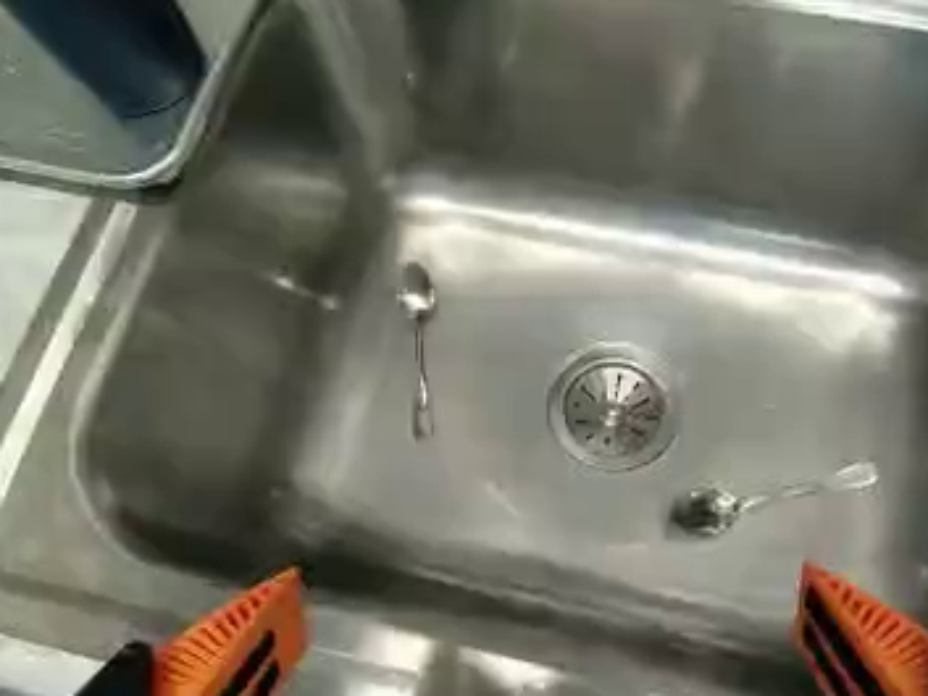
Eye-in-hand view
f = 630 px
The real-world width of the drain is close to 10 cm.
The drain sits 55 cm from the camera.
